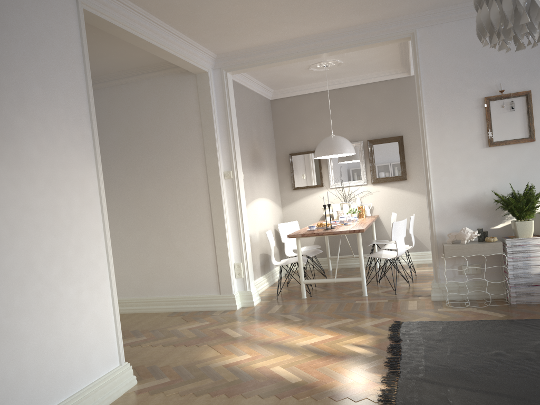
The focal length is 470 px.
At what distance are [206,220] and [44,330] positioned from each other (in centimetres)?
272

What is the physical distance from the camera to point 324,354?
347 cm

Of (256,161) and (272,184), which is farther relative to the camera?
(272,184)

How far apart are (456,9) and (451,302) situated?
9.04ft

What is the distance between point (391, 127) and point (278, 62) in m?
2.43

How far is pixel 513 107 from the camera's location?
434 cm

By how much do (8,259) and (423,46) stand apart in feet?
13.1

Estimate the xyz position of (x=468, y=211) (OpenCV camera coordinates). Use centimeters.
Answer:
(192, 1, 451)

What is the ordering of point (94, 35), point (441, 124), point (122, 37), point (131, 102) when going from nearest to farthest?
point (122, 37) < point (94, 35) < point (441, 124) < point (131, 102)

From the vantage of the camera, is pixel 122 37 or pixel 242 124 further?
pixel 242 124

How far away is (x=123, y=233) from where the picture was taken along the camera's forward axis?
5.54m

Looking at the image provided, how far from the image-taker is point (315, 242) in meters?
7.17

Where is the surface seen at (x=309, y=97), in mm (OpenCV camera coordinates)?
(592, -1690, 7049)

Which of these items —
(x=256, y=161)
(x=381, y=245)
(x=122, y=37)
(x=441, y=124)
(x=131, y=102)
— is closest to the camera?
(x=122, y=37)

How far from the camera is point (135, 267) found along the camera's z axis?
18.1 feet

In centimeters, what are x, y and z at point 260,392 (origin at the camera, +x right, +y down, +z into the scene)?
(-6, 114, 291)

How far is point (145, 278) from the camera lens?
5.49 m

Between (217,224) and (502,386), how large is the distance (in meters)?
3.27

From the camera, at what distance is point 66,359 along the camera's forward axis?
273cm

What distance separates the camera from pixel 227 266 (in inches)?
203

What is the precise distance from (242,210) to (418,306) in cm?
211

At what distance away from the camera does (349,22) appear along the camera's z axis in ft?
14.8
